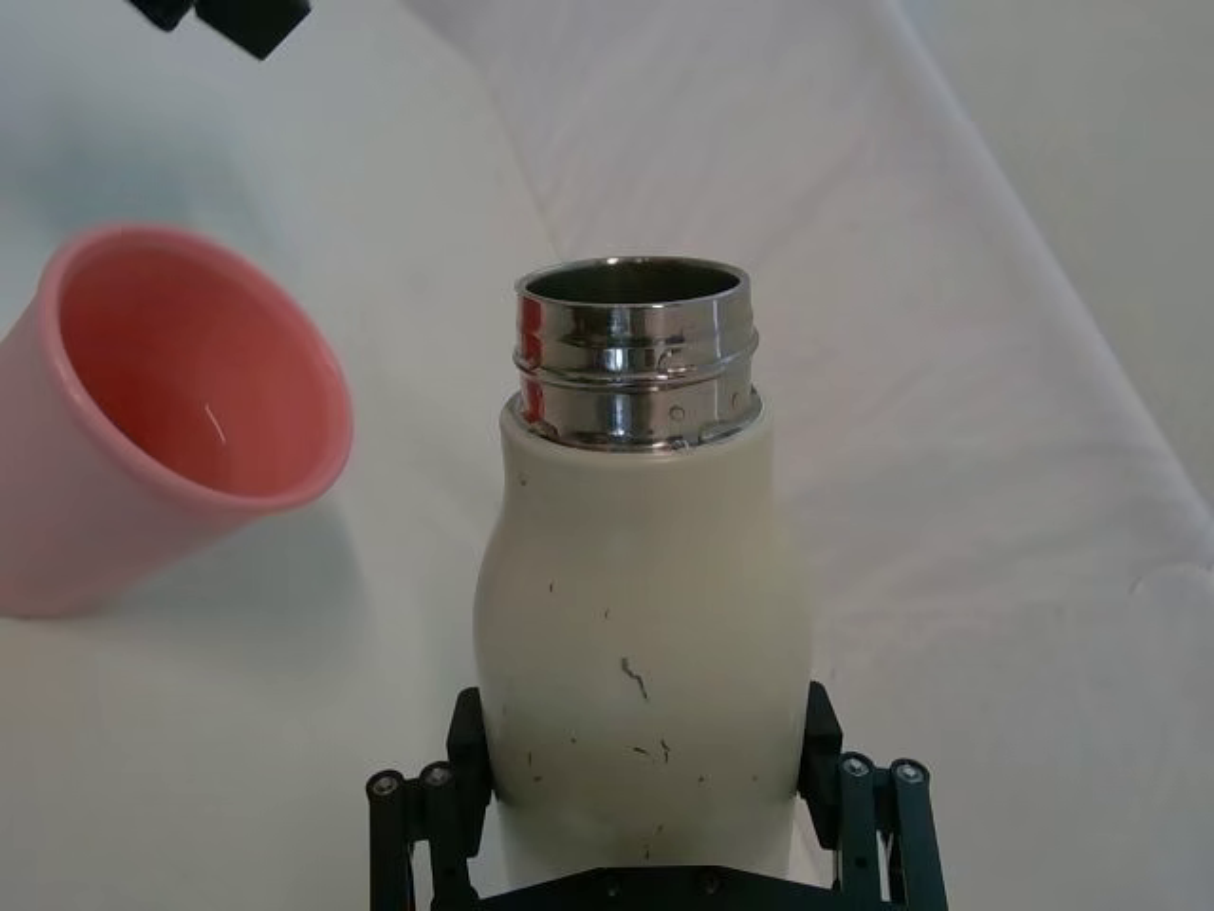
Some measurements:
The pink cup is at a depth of one hundred eighty-six millimetres.
